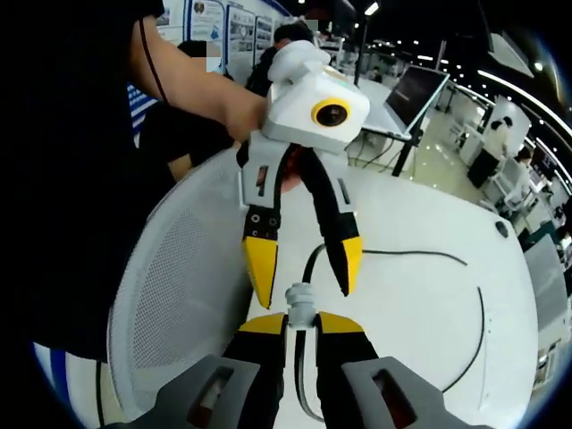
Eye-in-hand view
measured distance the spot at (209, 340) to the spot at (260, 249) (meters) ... 0.232
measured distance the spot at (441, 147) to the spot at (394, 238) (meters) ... 4.051
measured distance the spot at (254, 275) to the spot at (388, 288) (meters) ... 0.296
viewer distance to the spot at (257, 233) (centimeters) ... 12.5
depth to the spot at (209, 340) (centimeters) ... 23.6
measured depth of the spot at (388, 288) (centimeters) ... 31.5
